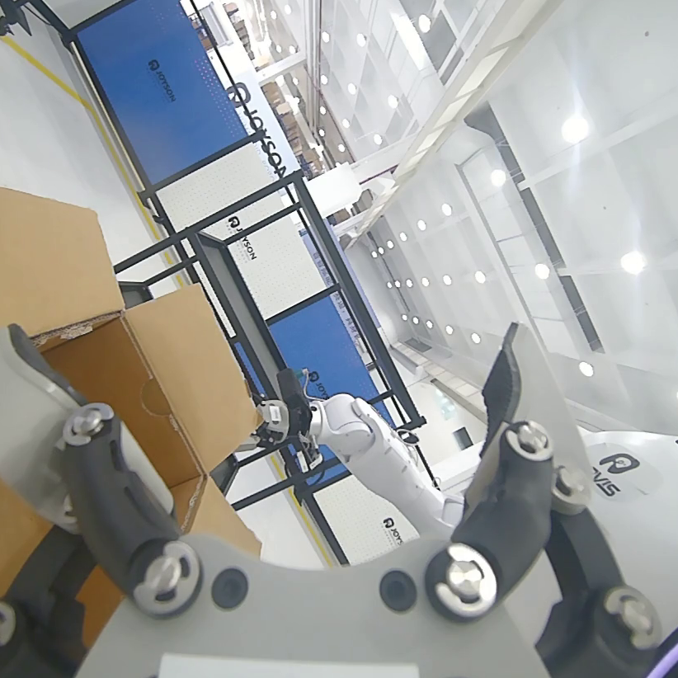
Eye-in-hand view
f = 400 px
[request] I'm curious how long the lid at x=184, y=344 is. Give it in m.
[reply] 0.223
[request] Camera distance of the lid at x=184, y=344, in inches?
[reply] 20.3
